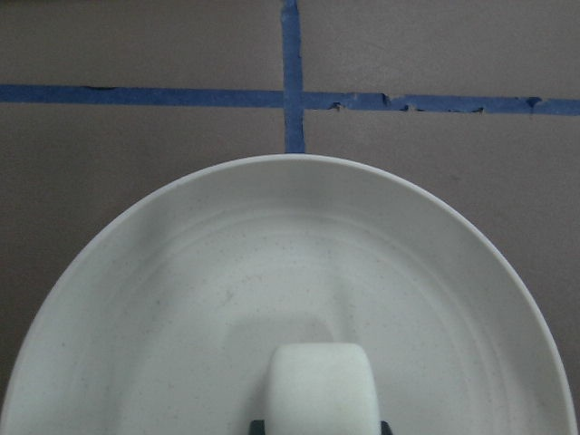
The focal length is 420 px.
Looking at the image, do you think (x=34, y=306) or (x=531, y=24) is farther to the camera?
(x=531, y=24)

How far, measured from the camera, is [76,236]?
0.609 ft

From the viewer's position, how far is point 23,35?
213 mm

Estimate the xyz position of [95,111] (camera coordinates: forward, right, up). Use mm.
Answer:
(204, -94, 53)

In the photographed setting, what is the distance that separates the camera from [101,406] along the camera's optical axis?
6.29 inches

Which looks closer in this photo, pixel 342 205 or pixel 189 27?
pixel 342 205

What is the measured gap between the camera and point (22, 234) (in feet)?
0.604

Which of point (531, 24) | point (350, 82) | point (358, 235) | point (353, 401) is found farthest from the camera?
point (531, 24)

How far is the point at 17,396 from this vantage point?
0.464 feet

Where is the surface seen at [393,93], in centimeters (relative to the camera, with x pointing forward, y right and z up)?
(22.0, 5.4, 6.6)

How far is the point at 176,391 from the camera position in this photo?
16.6cm

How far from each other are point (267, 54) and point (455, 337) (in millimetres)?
164

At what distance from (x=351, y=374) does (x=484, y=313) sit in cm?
7.2

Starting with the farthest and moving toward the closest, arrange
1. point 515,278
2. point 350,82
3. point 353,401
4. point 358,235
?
point 350,82, point 358,235, point 515,278, point 353,401

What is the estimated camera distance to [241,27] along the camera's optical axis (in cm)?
22.5

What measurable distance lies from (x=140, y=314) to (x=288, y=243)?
0.223 feet

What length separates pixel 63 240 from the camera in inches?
7.27

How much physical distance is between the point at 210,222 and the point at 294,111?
7.4cm

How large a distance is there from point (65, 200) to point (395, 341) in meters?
0.158

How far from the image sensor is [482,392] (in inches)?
6.73

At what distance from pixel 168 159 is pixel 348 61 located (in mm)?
108

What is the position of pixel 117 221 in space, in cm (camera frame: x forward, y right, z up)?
(16.0, -6.6, -0.1)

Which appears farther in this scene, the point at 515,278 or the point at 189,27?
the point at 189,27
